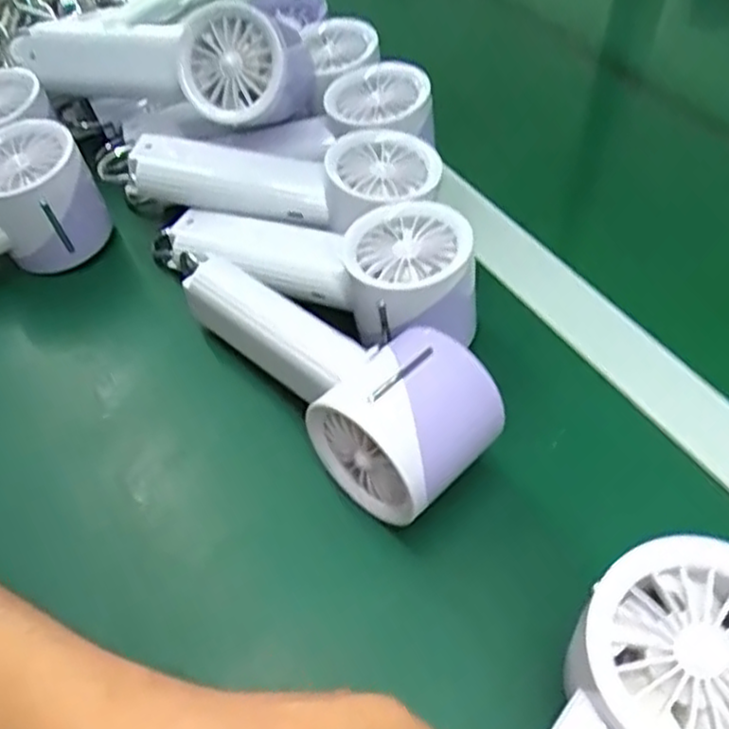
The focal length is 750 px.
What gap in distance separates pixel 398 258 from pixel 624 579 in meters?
0.185

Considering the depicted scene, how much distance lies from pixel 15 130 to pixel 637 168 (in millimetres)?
719

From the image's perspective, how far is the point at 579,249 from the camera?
3.456 ft

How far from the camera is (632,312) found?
3.305 feet

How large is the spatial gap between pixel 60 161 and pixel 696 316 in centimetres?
83.4

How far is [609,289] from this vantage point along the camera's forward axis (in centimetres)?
101.2

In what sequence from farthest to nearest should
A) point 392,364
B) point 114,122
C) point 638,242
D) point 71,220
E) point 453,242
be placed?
1. point 638,242
2. point 114,122
3. point 71,220
4. point 453,242
5. point 392,364

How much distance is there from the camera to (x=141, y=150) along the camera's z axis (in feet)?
1.374

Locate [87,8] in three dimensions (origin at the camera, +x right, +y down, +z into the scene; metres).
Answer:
(-0.188, -0.242, 0.511)

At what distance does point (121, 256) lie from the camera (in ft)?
1.404

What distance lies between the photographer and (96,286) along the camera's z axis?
0.432 meters

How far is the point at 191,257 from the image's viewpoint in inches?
15.56

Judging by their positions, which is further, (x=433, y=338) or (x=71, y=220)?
(x=71, y=220)

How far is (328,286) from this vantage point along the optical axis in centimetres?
37.8

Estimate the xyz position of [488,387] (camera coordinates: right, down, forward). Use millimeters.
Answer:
(52, 10, 316)

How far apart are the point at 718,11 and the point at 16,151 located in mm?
709

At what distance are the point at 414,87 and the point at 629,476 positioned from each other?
245mm

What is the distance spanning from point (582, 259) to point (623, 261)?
3.26 inches

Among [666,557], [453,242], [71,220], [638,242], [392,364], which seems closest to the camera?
[666,557]

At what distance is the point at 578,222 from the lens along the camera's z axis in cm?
104.0

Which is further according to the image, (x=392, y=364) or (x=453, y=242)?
(x=453, y=242)

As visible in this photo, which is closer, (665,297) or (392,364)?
(392,364)

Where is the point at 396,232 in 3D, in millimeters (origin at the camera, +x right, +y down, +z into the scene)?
(16, -65, 371)
